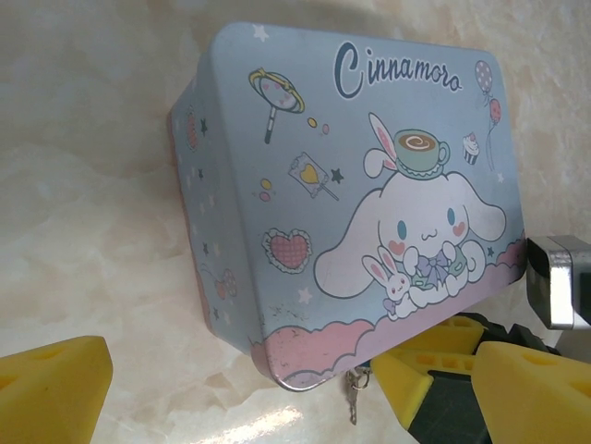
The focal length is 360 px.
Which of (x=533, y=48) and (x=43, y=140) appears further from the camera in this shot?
(x=533, y=48)

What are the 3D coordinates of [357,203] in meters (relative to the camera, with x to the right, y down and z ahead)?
(0.027, -0.008, 0.142)

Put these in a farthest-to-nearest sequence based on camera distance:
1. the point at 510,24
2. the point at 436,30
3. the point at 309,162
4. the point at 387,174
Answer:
the point at 510,24 → the point at 436,30 → the point at 387,174 → the point at 309,162

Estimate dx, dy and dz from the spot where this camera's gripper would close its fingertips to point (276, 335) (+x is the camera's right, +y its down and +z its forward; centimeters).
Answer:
(-0.5, 0.2, 2.7)

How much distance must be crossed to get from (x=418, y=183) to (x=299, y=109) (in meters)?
0.07

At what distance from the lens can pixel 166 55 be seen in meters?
0.18

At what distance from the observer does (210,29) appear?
195mm

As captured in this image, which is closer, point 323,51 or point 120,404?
point 323,51

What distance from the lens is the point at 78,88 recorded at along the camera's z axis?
16.1 centimetres

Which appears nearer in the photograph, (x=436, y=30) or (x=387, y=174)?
(x=387, y=174)

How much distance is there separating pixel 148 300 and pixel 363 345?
3.98 inches

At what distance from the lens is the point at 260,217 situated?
12.1cm

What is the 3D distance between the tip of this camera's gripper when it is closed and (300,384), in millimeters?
37

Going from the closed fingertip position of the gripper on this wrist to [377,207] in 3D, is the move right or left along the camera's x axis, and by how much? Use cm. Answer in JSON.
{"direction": "right", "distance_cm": 3.5}

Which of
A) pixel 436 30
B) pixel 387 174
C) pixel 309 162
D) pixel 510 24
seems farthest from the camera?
pixel 510 24

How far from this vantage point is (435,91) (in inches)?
6.73

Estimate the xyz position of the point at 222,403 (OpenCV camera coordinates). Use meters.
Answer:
(-0.035, 0.092, 0.187)

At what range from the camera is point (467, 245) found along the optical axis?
0.18m

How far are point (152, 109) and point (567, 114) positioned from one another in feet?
1.50

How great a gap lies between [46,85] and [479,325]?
0.26 m

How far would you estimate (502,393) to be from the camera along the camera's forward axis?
3.26 inches

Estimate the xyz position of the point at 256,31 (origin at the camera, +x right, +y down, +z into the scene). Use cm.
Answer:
(-1.1, -6.6, 12.3)

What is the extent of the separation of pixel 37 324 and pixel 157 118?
10.6cm

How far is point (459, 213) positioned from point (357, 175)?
65 millimetres

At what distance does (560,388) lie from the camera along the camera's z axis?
6.7cm

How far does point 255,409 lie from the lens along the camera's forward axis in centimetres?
19.6

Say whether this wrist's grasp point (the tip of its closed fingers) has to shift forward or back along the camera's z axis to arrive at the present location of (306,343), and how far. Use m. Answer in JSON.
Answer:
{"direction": "forward", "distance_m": 0.033}
